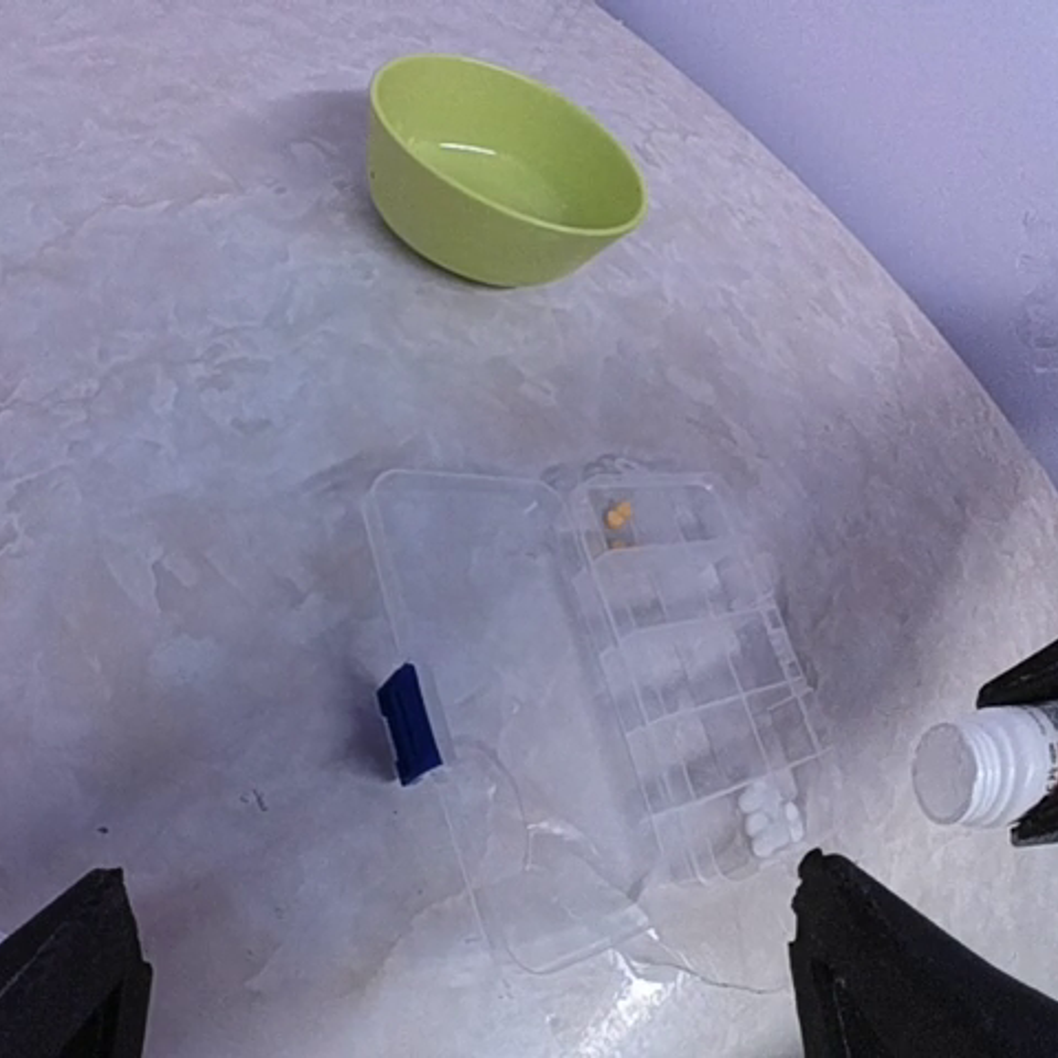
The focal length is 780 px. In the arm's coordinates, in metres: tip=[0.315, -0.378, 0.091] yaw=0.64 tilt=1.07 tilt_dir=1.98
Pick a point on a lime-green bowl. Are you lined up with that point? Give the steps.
Lime-green bowl: at (514, 225)
Spot straight below the gripper: (325, 937)
Error right in the picture ≈ 0.035 m
Error up in the picture ≈ 0.201 m
Picture right, in the arm's axes = (cos(yaw), sin(yaw)) = (cos(0.64), sin(0.64)) = (0.802, 0.597)
Picture up, in the arm's axes = (-sin(yaw), cos(yaw)) = (-0.597, 0.802)
Move = error right × picture right + error up × picture up = 0.035 × (0.802, 0.597) + 0.201 × (-0.597, 0.802) = (-0.092, 0.182) m
New position = tip + move = (0.315, -0.378) + (-0.092, 0.182) = (0.223, -0.196) m
Distance to move = √((-0.092)² + 0.182²) = 0.204 m
Lined up (within 0.02 m)? 0.204 ≥ 0.02, so no
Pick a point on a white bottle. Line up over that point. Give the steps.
White bottle: at (986, 765)
Spot straight below the gripper: (325, 937)
Error right in the picture ≈ 0.136 m
Error up in the picture ≈ 0.023 m
Picture right, in the arm's axes = (cos(yaw), sin(yaw)) = (cos(0.64), sin(0.64)) = (0.802, 0.597)
Picture up, in the arm's axes = (-sin(yaw), cos(yaw)) = (-0.597, 0.802)
Move = error right × picture right + error up × picture up = 0.136 × (0.802, 0.597) + 0.023 × (-0.597, 0.802) = (0.095, 0.100) m
New position = tip + move = (0.315, -0.378) + (0.095, 0.100) = (0.410, -0.278) m
Distance to move = √(0.095² + 0.100²) = 0.138 m
Lined up before the move (within 0.02 m)? 0.138 ≥ 0.02, so no
